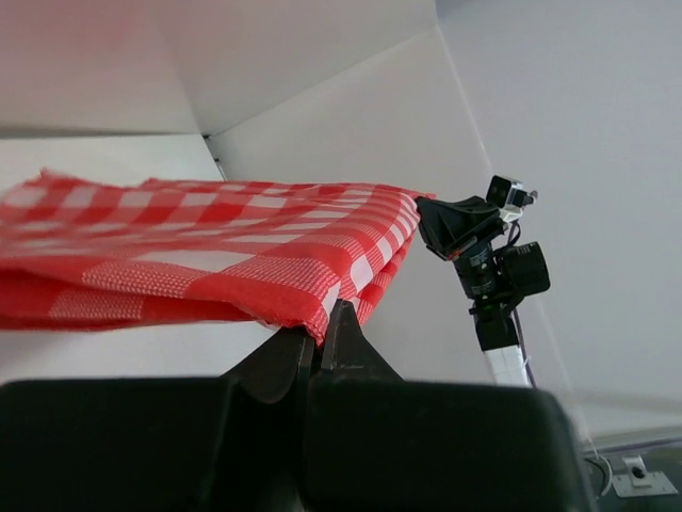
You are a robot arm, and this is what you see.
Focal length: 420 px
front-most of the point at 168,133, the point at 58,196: point at 58,196
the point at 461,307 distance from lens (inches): 38.9
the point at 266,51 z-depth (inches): 24.3
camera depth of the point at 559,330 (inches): 37.2
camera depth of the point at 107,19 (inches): 14.9
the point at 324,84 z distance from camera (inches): 36.0
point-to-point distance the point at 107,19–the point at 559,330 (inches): 38.8
